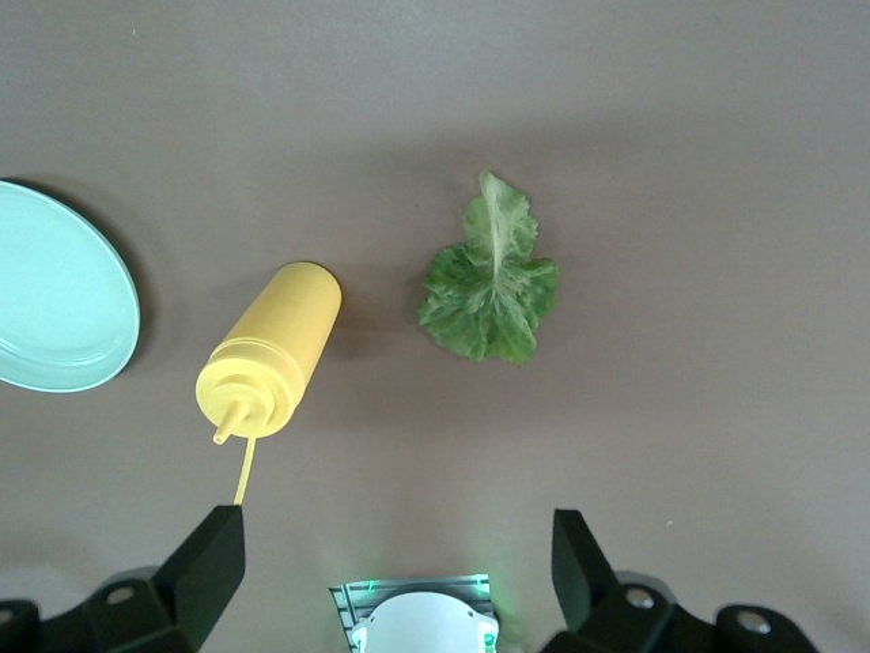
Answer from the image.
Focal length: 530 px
jaw tip to the bottle at (252,384) distance: 183 mm
gripper tip distance to the leaf at (487,299): 306 mm
